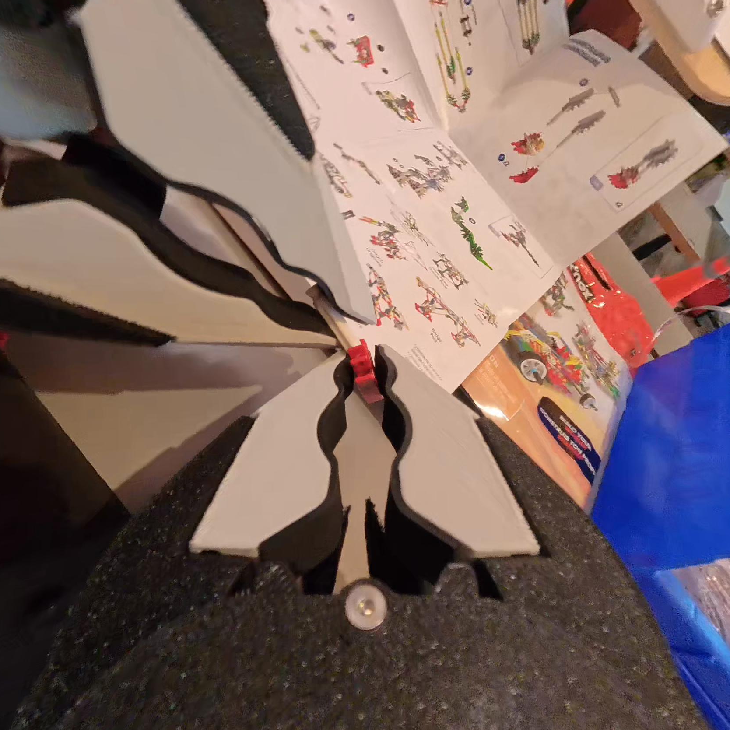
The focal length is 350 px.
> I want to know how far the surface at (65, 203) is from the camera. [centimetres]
7.2
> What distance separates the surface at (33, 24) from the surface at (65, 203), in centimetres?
2.6
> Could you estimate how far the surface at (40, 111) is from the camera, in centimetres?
7.6
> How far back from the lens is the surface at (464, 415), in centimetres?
9.4
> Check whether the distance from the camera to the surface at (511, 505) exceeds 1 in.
yes
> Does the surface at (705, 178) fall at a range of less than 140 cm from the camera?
no
